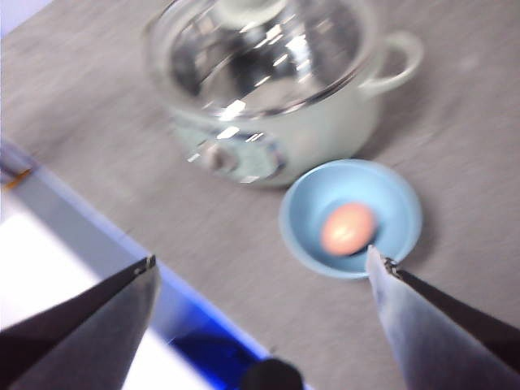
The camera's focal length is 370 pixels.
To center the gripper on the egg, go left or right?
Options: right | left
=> right
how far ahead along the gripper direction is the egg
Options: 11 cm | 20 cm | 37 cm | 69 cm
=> 20 cm
